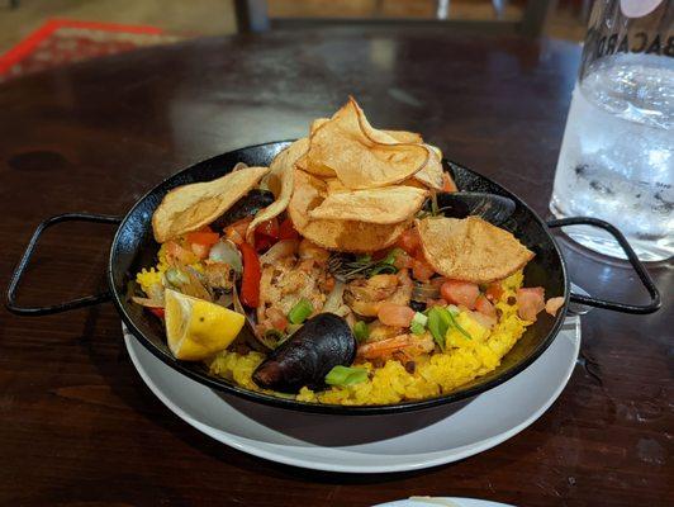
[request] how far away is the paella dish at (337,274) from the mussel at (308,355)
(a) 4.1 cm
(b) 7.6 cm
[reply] b
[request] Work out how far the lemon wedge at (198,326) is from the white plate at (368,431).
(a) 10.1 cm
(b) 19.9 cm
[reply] a
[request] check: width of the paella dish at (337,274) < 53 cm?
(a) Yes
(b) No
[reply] a
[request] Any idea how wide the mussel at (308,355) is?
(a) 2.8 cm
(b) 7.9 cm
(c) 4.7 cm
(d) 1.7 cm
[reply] a
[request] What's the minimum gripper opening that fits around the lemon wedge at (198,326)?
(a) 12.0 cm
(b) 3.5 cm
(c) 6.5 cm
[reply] b
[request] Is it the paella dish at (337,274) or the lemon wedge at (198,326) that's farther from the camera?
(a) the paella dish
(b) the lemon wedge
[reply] a
